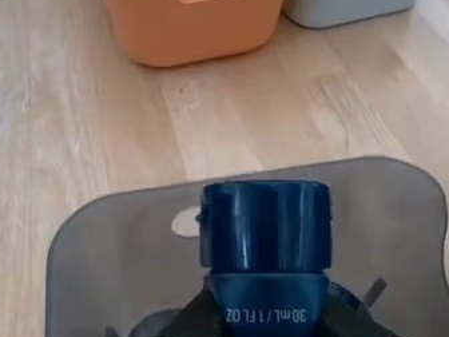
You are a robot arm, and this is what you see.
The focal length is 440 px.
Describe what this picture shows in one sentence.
A dark blue object marked 30mL / 1 FL OZ is in front of a grey, see-through flat item with an oval hole, on a pale wooden surface with an orange container and a grey one behind.

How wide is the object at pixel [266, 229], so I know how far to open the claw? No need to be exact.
It measures about 2 centimetres.

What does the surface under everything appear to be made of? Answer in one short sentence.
It appears to be made of wood.

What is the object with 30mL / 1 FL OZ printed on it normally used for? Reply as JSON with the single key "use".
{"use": "measuring liquids"}

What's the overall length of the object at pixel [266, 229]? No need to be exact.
3 centimetres or so.

